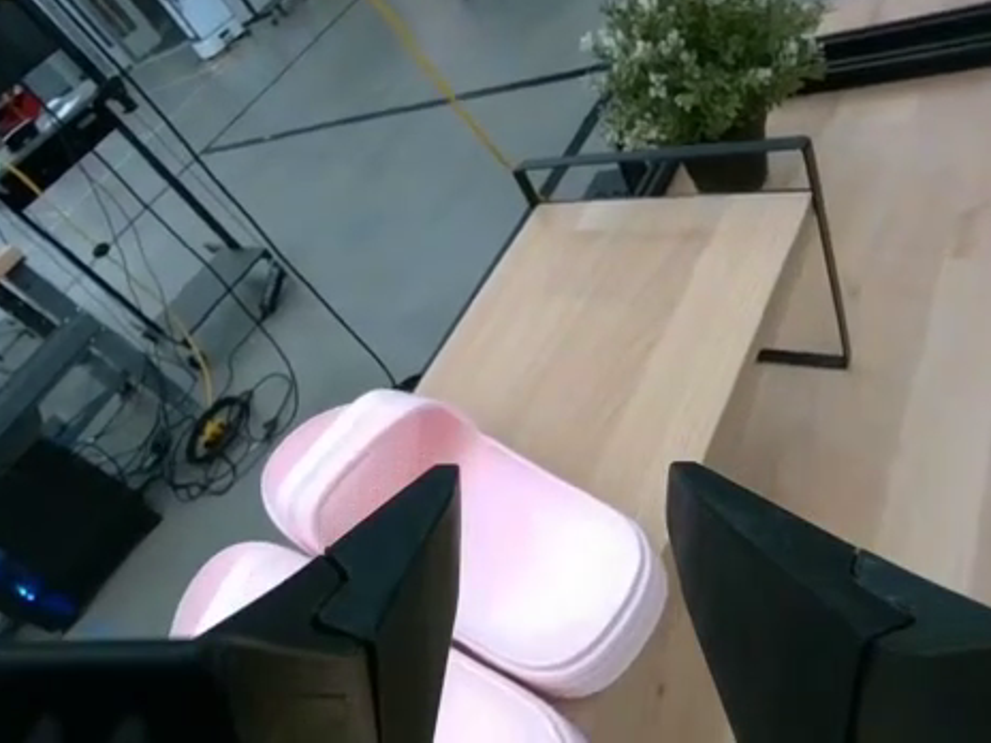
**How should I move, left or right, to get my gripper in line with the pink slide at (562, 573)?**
Right, no doubt.

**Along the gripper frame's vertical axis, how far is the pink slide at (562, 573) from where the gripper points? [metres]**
It's 0.114 m down in the gripper's frame.

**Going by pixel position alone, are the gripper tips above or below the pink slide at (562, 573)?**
The gripper tips appear above the pink slide at (562, 573) in the picture.

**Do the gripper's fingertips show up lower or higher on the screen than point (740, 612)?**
In the image, the gripper's fingertips appear higher than point (740, 612).

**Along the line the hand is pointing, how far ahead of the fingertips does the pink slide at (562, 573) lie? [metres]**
0.131 m forward.

